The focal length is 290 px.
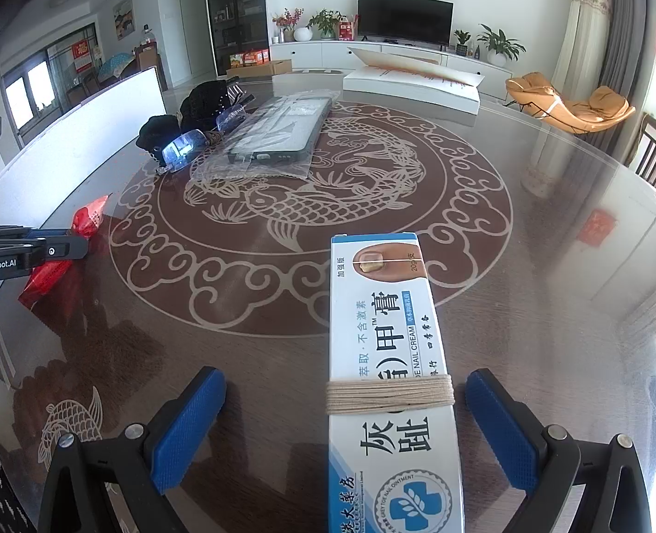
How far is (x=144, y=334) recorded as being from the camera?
0.13m

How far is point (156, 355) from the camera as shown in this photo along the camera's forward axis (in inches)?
4.77

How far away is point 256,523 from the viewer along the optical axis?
2.88 inches

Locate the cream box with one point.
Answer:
[385, 378]

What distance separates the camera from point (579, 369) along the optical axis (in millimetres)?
101

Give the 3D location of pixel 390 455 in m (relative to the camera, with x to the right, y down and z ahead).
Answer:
(0.018, 0.056, 0.070)

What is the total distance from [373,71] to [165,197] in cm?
38.7

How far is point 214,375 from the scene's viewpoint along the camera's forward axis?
100 mm

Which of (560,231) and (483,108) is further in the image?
(483,108)

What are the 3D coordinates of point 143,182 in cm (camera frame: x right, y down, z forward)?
(-18.9, -9.0, 23.9)

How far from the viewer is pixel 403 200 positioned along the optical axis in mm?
188

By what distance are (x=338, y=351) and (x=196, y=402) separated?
5.4 centimetres

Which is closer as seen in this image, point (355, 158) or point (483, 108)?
point (355, 158)

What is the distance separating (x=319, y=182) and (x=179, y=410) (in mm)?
175

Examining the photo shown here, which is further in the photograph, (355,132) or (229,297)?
(355,132)

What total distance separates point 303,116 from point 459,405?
0.944 ft

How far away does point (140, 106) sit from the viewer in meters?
0.33

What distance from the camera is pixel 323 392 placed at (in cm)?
10.9
